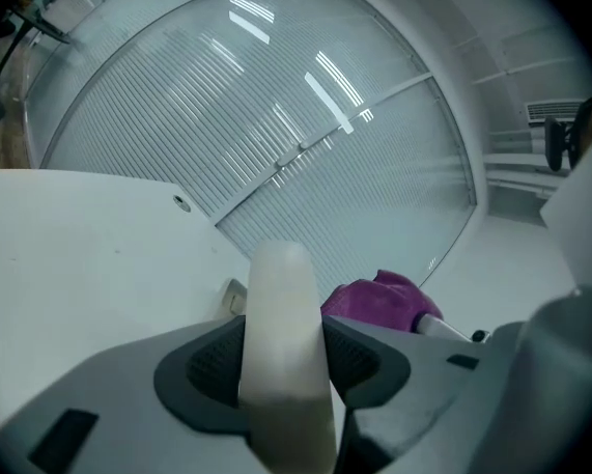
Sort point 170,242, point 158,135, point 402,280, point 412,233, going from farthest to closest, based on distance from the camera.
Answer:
point 412,233, point 158,135, point 170,242, point 402,280

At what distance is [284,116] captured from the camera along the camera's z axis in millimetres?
499

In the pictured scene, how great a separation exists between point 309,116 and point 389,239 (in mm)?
667

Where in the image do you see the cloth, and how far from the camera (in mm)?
(383, 300), 145 mm

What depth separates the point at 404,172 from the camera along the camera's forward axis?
2.227 ft

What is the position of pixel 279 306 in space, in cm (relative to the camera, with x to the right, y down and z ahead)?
(-1.0, 4.4, 9.3)

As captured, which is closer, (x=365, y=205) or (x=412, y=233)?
(x=365, y=205)

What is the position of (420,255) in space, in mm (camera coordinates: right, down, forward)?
(768, 112, 832)

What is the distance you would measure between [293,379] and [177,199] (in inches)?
20.26

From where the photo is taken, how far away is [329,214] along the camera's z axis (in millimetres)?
641

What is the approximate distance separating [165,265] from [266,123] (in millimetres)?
552

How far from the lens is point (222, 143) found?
47.4cm

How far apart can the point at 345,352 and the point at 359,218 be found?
673 millimetres

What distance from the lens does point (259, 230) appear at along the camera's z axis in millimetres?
597

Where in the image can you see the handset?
(282,339)

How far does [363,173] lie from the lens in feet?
2.071

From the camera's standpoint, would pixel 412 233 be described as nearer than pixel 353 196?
No

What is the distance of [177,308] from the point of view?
16.5 cm

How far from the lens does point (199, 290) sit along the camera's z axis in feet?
0.756
